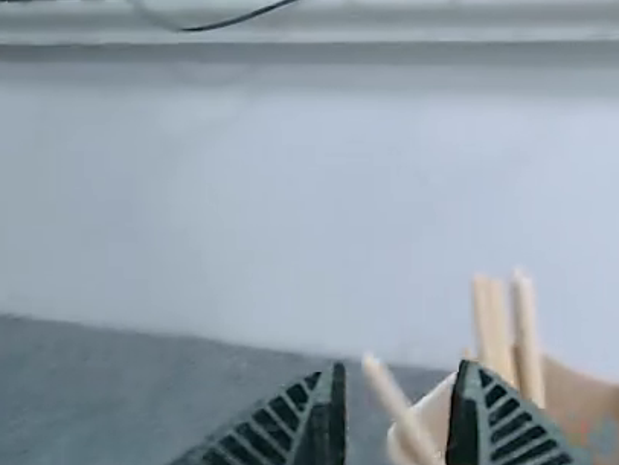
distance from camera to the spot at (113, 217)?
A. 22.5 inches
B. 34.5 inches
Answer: A
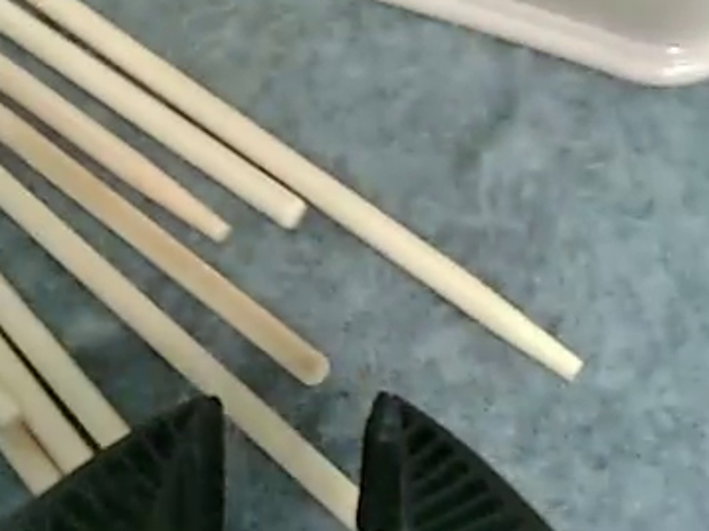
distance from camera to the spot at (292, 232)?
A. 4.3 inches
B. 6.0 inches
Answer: B
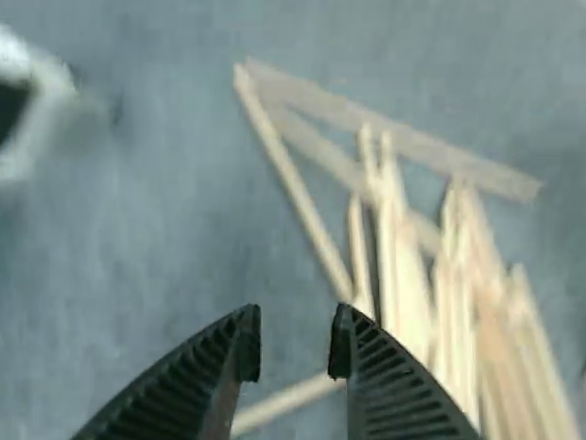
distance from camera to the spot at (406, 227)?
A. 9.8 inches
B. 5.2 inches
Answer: A
